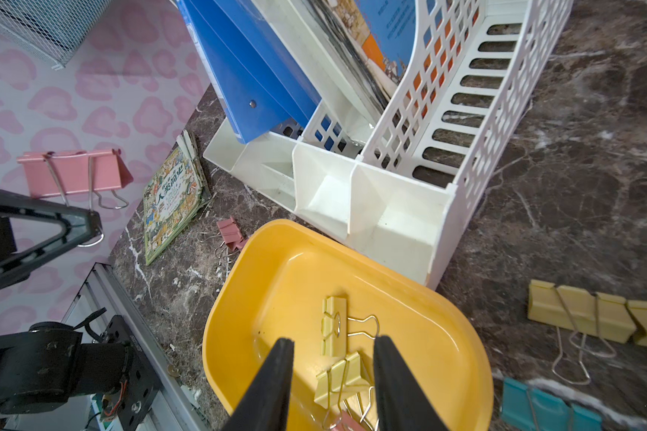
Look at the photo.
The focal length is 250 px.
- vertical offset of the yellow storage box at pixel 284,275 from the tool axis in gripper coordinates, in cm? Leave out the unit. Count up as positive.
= -12.2
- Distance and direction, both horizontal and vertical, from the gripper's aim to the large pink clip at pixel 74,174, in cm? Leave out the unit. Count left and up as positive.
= (+15.7, +3.7)
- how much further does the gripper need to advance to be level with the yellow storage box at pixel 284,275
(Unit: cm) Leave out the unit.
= 18.5
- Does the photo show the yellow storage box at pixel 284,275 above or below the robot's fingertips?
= above
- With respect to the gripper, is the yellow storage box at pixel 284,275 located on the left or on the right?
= left
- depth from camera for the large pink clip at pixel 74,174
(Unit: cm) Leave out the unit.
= 15.3
